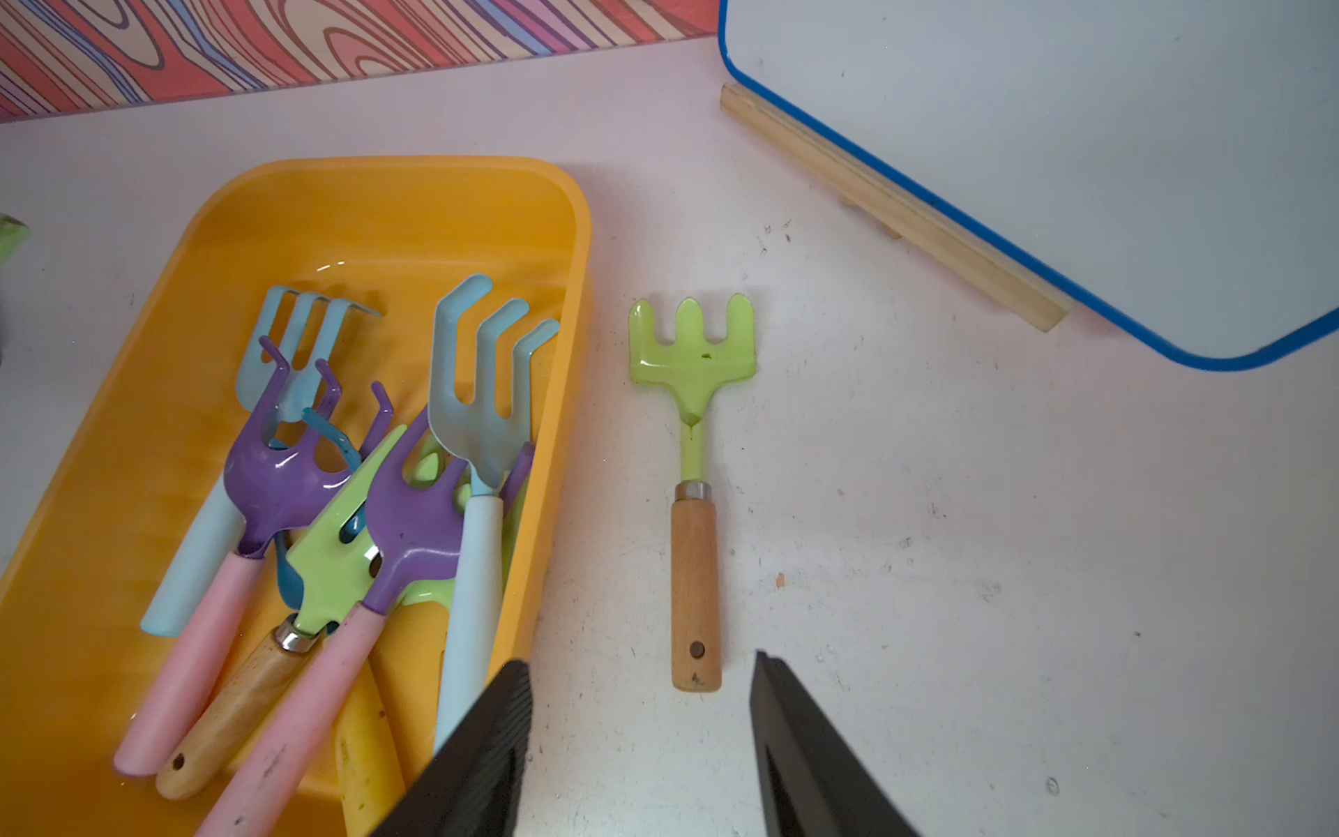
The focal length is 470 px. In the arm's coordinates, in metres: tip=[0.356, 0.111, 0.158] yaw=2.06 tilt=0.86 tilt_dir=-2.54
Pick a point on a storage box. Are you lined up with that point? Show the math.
Storage box: at (407, 164)
Spot straight below the gripper: (685, 652)
Error right in the image ≈ -0.151 m
Error up in the image ≈ 0.238 m
Image right, in the arm's axes = (cos(yaw), sin(yaw)) = (cos(2.06), sin(2.06)) = (-0.470, 0.883)
Image up, in the arm's axes = (-sin(yaw), cos(yaw)) = (-0.883, -0.470)
Move = error right · image right + error up · image up = -0.151 · (-0.470, 0.883) + 0.238 · (-0.883, -0.470) = (-0.139, -0.245) m
Target = tip + move = (0.356, 0.111) + (-0.139, -0.245) = (0.217, -0.134) m
Length of the move = √((-0.139)² + (-0.245)²) = 0.282 m
Lined up (within 0.02 m)? 0.282 ≥ 0.02, so no
